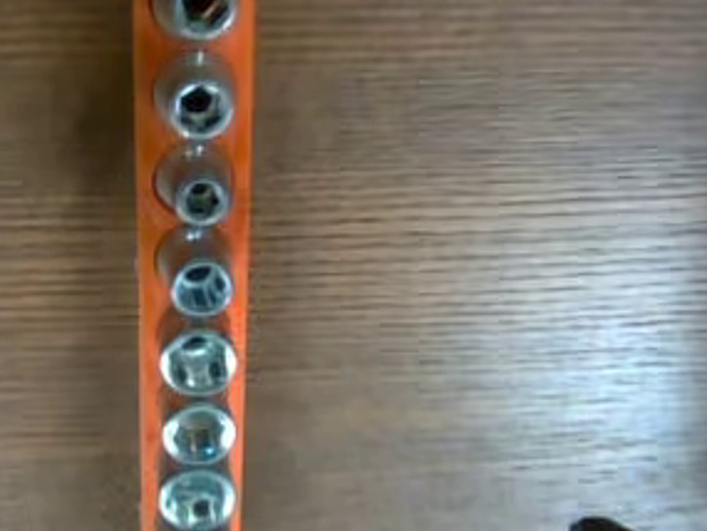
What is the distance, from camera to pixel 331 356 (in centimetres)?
14.6

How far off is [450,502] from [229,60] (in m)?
0.103

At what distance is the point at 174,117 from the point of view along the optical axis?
10.3cm

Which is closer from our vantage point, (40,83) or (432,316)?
(40,83)

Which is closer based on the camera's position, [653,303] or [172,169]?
[172,169]

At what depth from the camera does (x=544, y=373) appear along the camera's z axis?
0.522 feet

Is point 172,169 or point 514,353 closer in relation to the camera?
point 172,169

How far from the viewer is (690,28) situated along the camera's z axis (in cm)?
13.7

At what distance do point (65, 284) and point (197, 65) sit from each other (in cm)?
4.8

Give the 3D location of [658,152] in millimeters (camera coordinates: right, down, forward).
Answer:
(49, -18, 145)

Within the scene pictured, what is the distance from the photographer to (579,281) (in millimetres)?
152

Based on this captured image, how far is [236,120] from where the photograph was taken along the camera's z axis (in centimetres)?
11.0

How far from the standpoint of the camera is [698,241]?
155 mm

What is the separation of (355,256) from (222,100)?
0.145 feet

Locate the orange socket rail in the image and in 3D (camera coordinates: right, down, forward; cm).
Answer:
(199, 303), at (-2.2, 0.5, 11.3)

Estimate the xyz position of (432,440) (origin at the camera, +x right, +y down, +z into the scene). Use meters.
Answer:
(0.014, 0.033, 0.160)

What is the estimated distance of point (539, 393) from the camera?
16.1 cm

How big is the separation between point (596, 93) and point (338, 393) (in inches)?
2.60
